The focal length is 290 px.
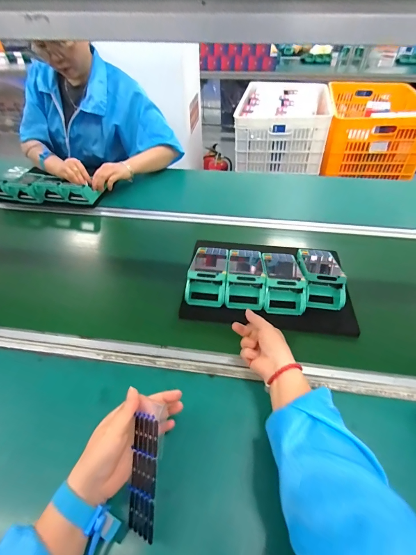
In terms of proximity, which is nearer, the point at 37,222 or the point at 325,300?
the point at 325,300

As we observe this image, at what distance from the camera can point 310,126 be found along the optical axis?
1.419m

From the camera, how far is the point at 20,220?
2.959 ft

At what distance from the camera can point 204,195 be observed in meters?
1.278

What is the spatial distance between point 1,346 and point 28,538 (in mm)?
330

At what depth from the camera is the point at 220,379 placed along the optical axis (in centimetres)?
46.8

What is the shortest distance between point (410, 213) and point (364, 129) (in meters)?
0.488

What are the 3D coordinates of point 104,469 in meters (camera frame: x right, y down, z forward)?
(-0.117, 0.215, 0.320)

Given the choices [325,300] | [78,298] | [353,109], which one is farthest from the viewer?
[353,109]

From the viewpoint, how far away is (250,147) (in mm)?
1512

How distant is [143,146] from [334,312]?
0.840 meters

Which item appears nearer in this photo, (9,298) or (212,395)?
(212,395)

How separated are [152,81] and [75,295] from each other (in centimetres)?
108.2

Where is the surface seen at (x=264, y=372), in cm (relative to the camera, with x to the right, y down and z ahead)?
(8.2, 13.9, 42.1)

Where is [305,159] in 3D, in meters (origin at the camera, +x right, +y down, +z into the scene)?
(0.504, -0.611, 1.486)

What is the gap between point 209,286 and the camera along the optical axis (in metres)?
0.569

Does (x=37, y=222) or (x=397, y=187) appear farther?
(x=397, y=187)

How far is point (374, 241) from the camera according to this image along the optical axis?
1.110 metres

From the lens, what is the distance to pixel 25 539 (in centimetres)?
27.7

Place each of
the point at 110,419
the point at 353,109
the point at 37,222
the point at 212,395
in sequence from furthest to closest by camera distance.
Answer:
1. the point at 353,109
2. the point at 37,222
3. the point at 212,395
4. the point at 110,419

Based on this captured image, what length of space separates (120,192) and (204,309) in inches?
22.97

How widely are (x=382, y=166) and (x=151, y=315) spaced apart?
1546 mm

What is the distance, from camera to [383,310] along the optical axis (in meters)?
1.005
